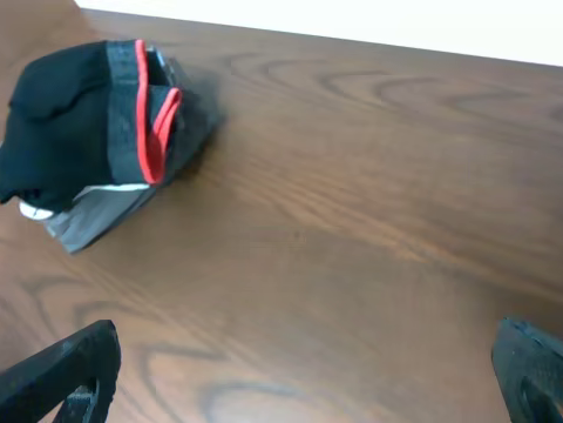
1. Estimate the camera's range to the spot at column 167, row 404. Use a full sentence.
The z-distance from the camera to the spot at column 167, row 404 is 401 mm.
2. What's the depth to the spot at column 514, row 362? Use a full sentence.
The estimated depth of the spot at column 514, row 362 from the camera is 84 mm.
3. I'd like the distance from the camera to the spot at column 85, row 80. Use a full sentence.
The distance between the lens and the spot at column 85, row 80 is 489 mm.
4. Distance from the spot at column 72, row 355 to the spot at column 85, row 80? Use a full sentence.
Taking depth into account, the spot at column 85, row 80 and the spot at column 72, row 355 are 496 mm apart.
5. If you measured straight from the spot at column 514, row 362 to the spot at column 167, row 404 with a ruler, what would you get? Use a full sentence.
The distance of the spot at column 514, row 362 from the spot at column 167, row 404 is about 396 mm.
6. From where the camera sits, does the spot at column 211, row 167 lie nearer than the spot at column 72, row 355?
nope
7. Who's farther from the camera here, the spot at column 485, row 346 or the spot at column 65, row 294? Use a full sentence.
Looking at the spot at column 485, row 346 and the spot at column 65, row 294, the one further back is the spot at column 65, row 294.
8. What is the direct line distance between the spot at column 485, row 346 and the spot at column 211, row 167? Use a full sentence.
The spot at column 485, row 346 and the spot at column 211, row 167 are 409 mm apart.
